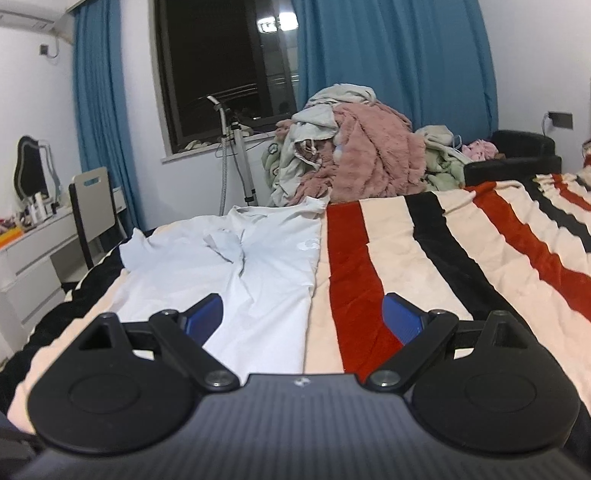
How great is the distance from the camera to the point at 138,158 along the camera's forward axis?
5.974 ft

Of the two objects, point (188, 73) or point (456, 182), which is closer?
point (456, 182)

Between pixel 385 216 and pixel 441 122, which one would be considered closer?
pixel 385 216

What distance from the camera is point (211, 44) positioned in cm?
160.5

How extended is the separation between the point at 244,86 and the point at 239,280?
1.733 m

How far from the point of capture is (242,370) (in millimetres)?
294

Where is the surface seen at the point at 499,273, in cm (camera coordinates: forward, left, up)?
(38.0, -33.8, -6.0)

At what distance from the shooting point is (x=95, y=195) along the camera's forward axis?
1246 mm

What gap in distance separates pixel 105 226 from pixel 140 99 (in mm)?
1010

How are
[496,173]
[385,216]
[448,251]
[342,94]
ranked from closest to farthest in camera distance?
1. [448,251]
2. [385,216]
3. [496,173]
4. [342,94]

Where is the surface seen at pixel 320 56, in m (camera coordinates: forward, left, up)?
(1.487, -0.151, 1.140)

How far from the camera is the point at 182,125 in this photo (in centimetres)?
183.2

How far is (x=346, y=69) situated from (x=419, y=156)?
0.791 meters

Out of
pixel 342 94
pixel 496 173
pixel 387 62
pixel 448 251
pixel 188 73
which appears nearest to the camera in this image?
pixel 448 251

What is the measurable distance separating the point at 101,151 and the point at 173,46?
0.956 meters

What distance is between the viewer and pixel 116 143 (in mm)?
1682

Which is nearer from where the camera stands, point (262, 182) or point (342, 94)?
point (342, 94)

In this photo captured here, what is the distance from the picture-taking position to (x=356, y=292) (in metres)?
0.420

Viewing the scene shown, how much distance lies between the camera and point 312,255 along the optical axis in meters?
0.535

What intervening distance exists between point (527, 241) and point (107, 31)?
2662mm

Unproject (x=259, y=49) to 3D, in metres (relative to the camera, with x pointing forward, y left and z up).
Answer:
(1.631, 0.260, 1.321)

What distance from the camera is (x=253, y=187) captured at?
166.2cm

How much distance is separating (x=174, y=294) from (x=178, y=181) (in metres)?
1.620
